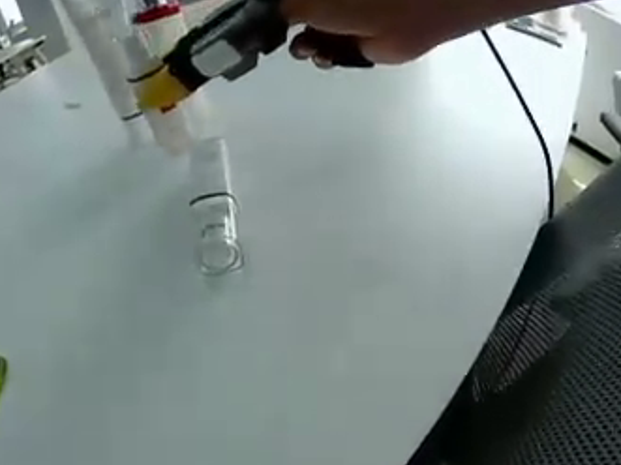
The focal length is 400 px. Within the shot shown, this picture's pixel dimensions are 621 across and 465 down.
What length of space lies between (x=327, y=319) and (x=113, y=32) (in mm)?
293

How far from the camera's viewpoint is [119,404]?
166 mm

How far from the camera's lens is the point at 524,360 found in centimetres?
18.5

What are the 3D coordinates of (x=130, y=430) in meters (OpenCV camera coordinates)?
(-0.084, 0.092, 0.156)

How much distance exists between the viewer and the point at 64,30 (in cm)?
209.0

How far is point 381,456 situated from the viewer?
150 mm

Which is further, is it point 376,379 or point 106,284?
point 106,284

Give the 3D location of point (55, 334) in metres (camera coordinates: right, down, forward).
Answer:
(-0.154, 0.056, 0.199)

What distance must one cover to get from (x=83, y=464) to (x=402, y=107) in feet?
1.33

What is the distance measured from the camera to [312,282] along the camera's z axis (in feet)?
0.73

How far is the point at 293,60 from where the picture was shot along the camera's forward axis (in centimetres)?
52.1

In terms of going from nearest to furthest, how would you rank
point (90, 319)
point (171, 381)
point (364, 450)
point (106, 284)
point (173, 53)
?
1. point (364, 450)
2. point (171, 381)
3. point (90, 319)
4. point (106, 284)
5. point (173, 53)

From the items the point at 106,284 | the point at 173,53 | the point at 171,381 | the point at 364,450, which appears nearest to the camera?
the point at 364,450

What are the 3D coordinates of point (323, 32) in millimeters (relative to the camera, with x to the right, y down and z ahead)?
(18, -154, 279)

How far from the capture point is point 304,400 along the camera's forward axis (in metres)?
0.17

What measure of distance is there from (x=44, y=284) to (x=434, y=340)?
254mm

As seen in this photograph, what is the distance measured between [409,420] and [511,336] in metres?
0.08

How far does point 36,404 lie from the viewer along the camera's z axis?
16.3 centimetres

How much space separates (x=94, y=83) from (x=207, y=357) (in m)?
0.59

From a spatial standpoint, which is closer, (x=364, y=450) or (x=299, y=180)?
(x=364, y=450)

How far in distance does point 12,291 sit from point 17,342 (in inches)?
2.13

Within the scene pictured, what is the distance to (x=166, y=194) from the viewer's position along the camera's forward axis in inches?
11.63

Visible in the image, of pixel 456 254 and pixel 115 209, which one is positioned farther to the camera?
pixel 115 209
